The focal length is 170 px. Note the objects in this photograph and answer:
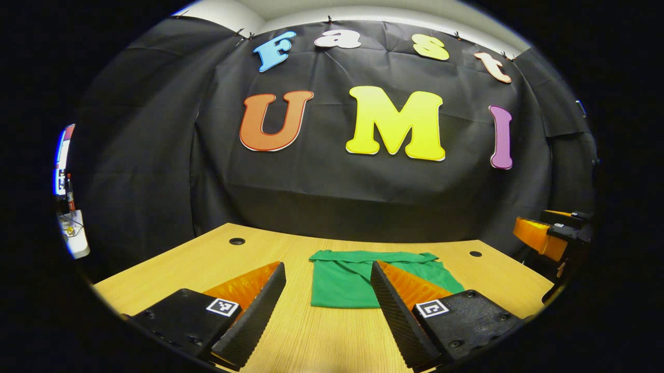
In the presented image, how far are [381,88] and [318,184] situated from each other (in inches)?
18.52

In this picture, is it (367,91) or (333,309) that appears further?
(367,91)

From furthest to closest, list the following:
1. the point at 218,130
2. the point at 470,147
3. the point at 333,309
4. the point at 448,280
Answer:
the point at 218,130, the point at 470,147, the point at 448,280, the point at 333,309

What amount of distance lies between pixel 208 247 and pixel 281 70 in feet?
2.77

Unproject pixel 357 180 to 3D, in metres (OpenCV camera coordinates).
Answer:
(0.085, -0.033, 0.532)

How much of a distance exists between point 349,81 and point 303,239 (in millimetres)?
699

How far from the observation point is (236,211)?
608 millimetres

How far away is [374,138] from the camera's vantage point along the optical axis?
516mm

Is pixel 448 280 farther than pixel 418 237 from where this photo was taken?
No

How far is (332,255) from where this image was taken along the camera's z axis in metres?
0.46

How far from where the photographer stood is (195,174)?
59.3cm

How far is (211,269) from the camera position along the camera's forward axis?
289 millimetres

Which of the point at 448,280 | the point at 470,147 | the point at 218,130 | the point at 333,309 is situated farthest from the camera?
the point at 218,130

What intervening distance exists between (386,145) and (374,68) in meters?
0.40

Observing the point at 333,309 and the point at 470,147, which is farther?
the point at 470,147

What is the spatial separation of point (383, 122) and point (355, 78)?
25.1 centimetres

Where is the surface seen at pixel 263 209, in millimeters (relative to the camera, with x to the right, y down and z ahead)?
(-255, 86, 588)

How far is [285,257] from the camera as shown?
0.42 meters

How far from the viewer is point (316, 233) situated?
0.58m

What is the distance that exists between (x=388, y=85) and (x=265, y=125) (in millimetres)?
507

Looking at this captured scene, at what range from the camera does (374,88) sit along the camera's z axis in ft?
1.63

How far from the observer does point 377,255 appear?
18.02 inches

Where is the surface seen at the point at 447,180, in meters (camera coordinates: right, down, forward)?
(0.397, -0.035, 0.467)
